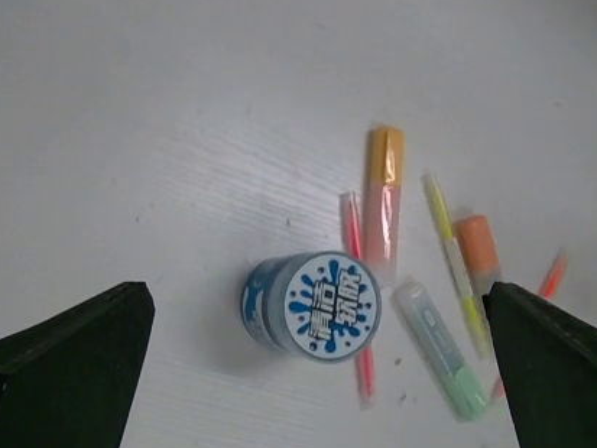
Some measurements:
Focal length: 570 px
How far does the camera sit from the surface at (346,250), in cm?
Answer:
40 cm.
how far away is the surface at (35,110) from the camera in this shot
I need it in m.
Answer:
It's about 0.33 m away.
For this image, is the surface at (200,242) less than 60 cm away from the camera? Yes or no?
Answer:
yes
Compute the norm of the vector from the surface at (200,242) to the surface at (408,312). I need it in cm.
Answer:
Looks like 16 cm.
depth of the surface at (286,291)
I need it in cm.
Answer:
That's 30 cm.
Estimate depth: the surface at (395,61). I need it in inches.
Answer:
About 17 in.
